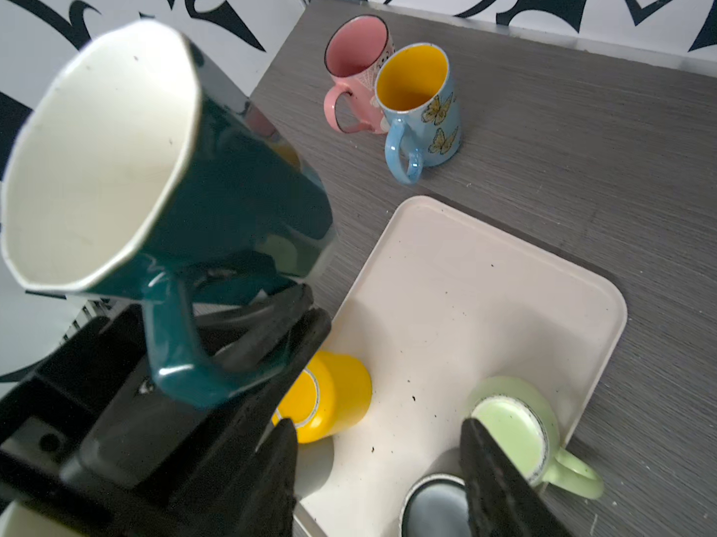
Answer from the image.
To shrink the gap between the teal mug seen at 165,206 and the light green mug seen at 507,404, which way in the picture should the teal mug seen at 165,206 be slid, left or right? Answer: Right.
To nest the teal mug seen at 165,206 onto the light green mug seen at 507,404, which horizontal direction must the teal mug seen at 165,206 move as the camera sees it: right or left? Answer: Right.
